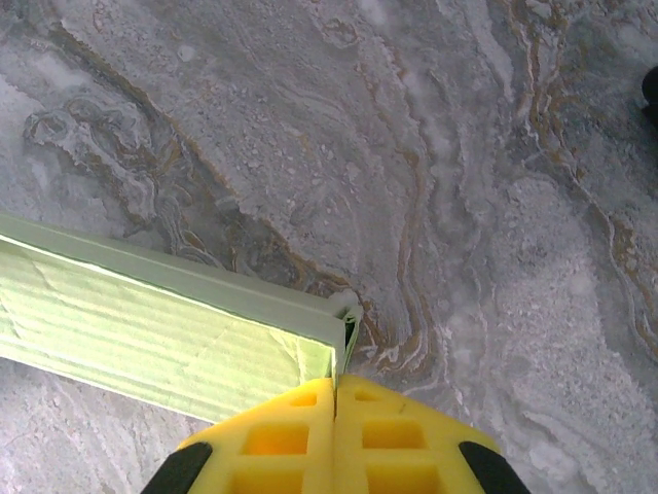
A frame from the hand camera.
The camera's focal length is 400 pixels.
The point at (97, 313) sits eleven centimetres from the camera.
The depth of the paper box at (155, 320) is eleven centimetres.
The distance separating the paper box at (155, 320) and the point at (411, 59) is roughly twenty centimetres.
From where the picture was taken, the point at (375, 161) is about twenty-three centimetres away.
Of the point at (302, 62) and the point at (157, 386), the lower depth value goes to the point at (157, 386).
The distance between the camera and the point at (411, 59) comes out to twenty-three centimetres.
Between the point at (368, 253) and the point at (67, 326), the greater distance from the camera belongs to the point at (368, 253).
